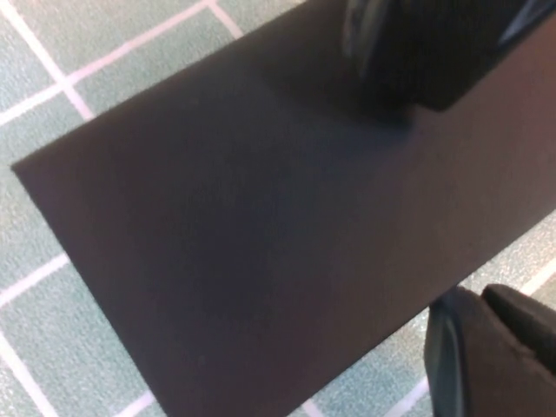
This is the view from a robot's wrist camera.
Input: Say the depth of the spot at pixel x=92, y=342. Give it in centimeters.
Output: I'd say 13.3 cm.
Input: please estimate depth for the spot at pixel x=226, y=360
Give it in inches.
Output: I'd say 3.8 in.
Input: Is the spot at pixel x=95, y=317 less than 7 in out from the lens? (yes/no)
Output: Yes.
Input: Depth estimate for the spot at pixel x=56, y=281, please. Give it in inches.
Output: Looks like 5.4 in.
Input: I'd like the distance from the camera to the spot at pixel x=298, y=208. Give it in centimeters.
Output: Approximately 10.4 cm.
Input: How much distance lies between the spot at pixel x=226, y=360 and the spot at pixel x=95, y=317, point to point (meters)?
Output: Just about 0.052 m.
